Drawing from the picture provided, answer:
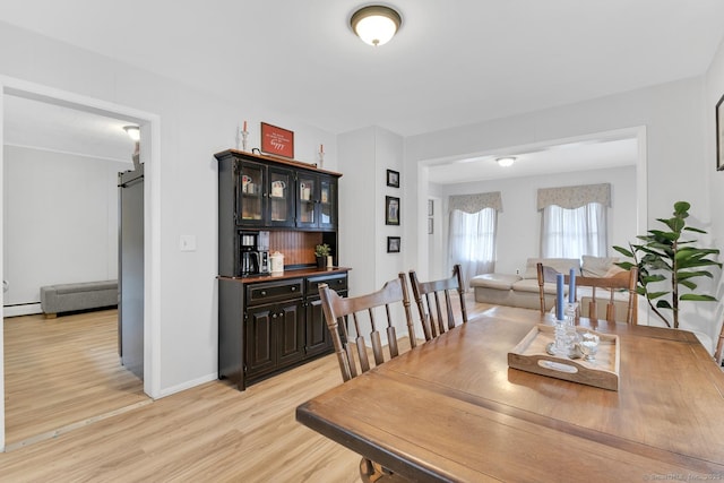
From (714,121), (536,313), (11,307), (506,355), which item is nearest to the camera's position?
(506,355)

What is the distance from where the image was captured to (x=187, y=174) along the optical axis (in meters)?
2.83

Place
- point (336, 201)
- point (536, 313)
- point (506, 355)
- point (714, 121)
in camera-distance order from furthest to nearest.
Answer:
point (336, 201) → point (714, 121) → point (536, 313) → point (506, 355)

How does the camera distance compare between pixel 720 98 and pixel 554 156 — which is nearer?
pixel 720 98

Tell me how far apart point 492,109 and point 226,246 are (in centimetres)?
275

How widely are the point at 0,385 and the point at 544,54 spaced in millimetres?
3928

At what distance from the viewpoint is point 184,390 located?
2.79 metres

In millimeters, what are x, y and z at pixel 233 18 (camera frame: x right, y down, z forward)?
(-730, -1266, 2008)

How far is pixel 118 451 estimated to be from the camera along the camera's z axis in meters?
2.00

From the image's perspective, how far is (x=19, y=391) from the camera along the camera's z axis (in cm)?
274

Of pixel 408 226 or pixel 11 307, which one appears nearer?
pixel 408 226

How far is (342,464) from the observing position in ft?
6.23

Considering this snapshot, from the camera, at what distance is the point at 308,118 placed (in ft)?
11.9

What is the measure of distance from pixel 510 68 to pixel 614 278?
5.32 ft

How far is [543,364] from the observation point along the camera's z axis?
1143mm

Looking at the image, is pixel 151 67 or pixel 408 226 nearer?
pixel 151 67

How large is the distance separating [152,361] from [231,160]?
167 cm

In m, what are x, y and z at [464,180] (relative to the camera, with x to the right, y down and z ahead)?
(2.24, -1.34, 7.74)

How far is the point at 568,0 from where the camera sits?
1.85 m

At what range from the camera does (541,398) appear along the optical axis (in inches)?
38.2

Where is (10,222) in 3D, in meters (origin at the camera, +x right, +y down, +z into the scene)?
(-4.97, -0.27, 5.00)

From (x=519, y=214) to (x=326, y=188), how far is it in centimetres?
504

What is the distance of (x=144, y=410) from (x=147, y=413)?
7 centimetres
